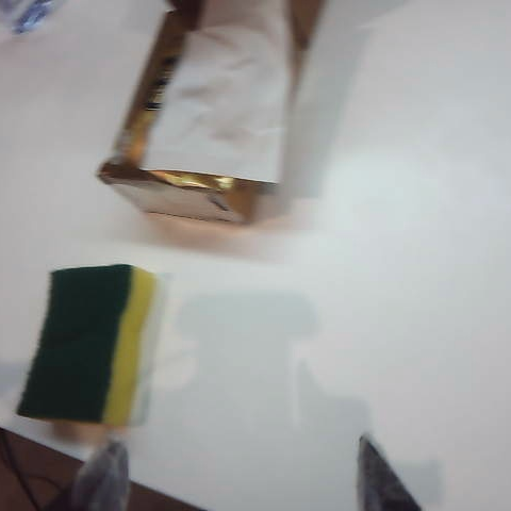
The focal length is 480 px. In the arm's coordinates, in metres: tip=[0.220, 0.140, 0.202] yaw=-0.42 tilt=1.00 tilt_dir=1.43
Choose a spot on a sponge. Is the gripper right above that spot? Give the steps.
Sponge: pixel (82, 380)
Spot straight below the gripper: (411, 453)
Error right in the image ~ -0.198 m
Error up in the image ~ 0.039 m
Image right, in the arm's axes = (cos(yaw), sin(yaw)) = (cos(-0.42), sin(-0.42)) = (0.913, -0.408)
Image up, in the arm's axes = (-sin(yaw), cos(yaw)) = (0.408, 0.913)
Move = error right * image right + error up * image up = -0.198 * (0.913, -0.408) + 0.039 * (0.408, 0.913) = (-0.165, 0.116) m
New position = tip + move = (0.220, 0.140) + (-0.165, 0.116) = (0.055, 0.256) m
Length of the move = sqrt((-0.165)**2 + 0.116**2) = 0.202 m
Lined up (within 0.02 m)? 0.202 >= 0.02, so no
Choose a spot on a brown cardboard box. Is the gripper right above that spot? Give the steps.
Brown cardboard box: pixel (176, 192)
Spot straight below the gripper: (411, 453)
Error right in the image ~ -0.126 m
Error up in the image ~ 0.148 m
Image right, in the arm's axes = (cos(yaw), sin(yaw)) = (cos(-0.42), sin(-0.42)) = (0.913, -0.408)
Image up, in the arm's axes = (-sin(yaw), cos(yaw)) = (0.408, 0.913)
Move = error right * image right + error up * image up = -0.126 * (0.913, -0.408) + 0.148 * (0.408, 0.913) = (-0.055, 0.187) m
New position = tip + move = (0.220, 0.140) + (-0.055, 0.187) = (0.165, 0.327) m
Length of the move = sqrt((-0.055)**2 + 0.187**2) = 0.195 m
Lined up (within 0.02 m)? 0.195 >= 0.02, so no
